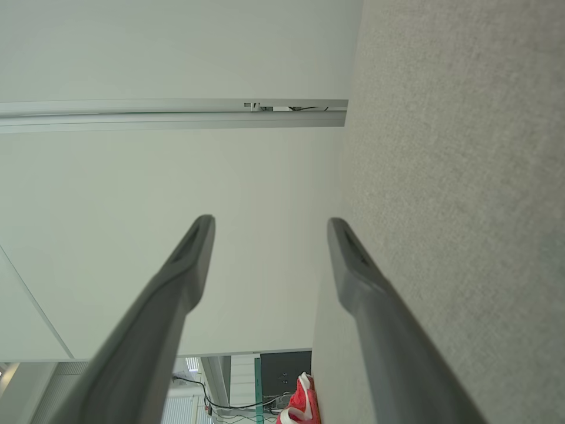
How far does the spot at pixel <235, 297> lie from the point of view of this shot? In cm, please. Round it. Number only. 103
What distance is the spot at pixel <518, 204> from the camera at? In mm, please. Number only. 131
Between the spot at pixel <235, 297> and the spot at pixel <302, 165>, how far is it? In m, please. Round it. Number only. 0.56
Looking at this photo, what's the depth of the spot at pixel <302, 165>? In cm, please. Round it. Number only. 76
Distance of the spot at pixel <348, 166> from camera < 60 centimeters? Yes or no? yes
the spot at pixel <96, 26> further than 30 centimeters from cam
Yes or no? yes
